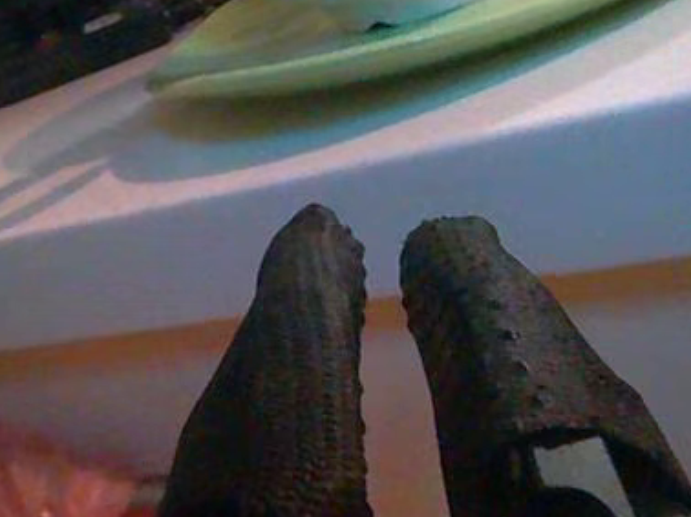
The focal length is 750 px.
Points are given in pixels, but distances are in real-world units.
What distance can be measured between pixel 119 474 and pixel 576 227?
0.161m

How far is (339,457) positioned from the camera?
0.064 metres

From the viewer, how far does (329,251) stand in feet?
0.300

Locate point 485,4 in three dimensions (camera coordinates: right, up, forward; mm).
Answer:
(43, 78, 222)

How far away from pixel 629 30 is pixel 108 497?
0.196 metres

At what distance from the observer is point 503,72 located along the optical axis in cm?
18.3

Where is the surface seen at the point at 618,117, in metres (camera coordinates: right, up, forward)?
(0.056, 0.029, 0.150)

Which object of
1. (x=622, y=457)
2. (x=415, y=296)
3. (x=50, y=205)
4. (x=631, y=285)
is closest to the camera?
(x=622, y=457)

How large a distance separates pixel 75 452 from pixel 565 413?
0.237 meters

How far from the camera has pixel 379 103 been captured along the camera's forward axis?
0.196 meters

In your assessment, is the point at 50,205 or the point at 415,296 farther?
the point at 50,205

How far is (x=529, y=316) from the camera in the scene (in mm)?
74

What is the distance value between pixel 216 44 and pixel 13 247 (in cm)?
12.0

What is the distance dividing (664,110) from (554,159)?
2.4 centimetres

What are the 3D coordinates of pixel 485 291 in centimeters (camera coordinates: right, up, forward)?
(1.5, -0.3, 7.7)

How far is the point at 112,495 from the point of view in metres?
0.226

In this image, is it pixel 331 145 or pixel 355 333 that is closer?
pixel 355 333

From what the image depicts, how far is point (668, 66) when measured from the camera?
0.506 feet

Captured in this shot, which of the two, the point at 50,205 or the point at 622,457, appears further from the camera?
the point at 50,205

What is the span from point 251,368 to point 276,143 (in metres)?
0.136

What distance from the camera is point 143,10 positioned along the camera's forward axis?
465 millimetres

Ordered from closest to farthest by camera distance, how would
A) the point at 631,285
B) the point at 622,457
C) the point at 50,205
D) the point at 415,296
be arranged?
the point at 622,457
the point at 415,296
the point at 631,285
the point at 50,205

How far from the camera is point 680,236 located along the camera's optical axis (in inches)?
6.31
